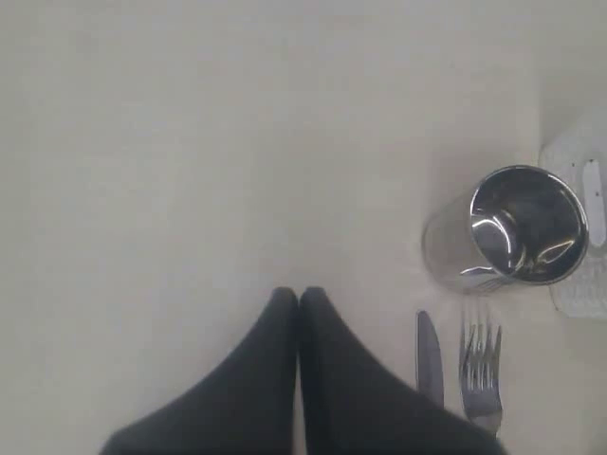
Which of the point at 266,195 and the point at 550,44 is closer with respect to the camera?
the point at 266,195

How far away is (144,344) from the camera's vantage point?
0.299 metres

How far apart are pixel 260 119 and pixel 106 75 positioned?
119 millimetres

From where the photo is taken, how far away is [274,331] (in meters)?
0.090

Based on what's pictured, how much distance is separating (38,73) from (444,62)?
1.021 ft

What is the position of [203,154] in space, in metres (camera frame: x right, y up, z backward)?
(-0.072, 0.038, -0.339)

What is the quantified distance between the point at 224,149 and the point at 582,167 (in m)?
0.266

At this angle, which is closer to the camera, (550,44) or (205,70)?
(205,70)

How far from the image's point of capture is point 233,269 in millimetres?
317

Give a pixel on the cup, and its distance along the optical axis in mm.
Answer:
[517, 227], 312 mm

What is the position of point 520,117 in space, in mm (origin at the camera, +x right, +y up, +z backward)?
(171, 71, -371)

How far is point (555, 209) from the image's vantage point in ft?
0.907

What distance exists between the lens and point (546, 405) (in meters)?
0.309

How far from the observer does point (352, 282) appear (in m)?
0.321

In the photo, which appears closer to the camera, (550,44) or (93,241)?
(93,241)

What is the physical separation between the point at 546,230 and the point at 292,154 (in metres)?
0.175

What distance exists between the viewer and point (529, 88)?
1.245 feet

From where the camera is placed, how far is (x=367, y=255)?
0.328 meters
